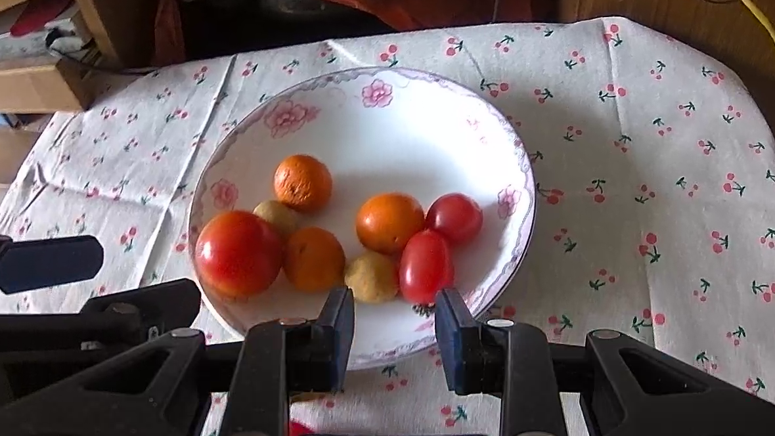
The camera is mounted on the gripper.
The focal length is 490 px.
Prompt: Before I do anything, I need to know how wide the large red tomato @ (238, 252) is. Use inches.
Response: around 1.7 inches

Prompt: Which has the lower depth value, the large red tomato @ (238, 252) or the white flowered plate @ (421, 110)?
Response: the large red tomato

